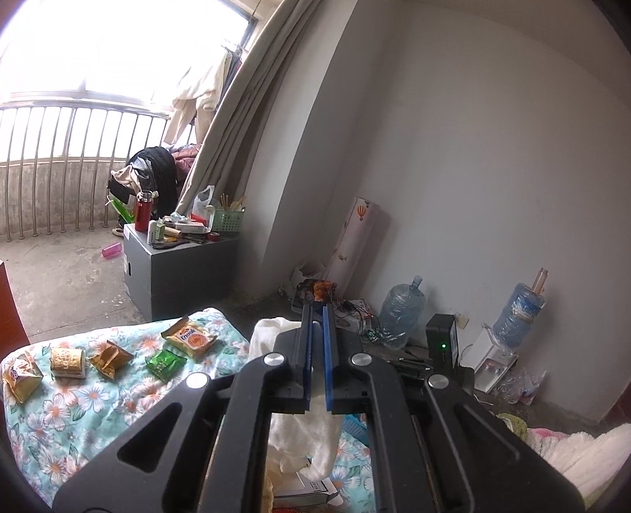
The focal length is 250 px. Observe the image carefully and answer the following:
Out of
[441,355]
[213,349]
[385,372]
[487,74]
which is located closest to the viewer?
[385,372]

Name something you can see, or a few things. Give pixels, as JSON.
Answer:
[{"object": "white glove", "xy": [301, 434]}]

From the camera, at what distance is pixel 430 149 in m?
1.423

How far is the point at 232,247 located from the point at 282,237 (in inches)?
12.76

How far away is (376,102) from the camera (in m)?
1.501

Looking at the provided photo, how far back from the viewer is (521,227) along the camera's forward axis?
48.34 inches

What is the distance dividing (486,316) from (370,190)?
1235 millimetres

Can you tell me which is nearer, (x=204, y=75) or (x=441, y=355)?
(x=441, y=355)

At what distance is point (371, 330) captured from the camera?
156.2cm

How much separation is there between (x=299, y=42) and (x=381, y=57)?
2.289 feet

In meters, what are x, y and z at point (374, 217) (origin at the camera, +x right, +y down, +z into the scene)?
(0.378, -0.251, 1.554)

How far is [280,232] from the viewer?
57.49 inches

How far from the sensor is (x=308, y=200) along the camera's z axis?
1544 mm

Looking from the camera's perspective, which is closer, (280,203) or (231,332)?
(231,332)

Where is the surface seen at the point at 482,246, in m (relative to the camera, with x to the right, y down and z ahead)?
(1.110, -0.066, 1.379)

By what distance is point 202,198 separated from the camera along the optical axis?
3.991 ft

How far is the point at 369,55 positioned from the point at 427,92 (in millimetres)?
483

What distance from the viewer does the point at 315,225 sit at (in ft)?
5.806
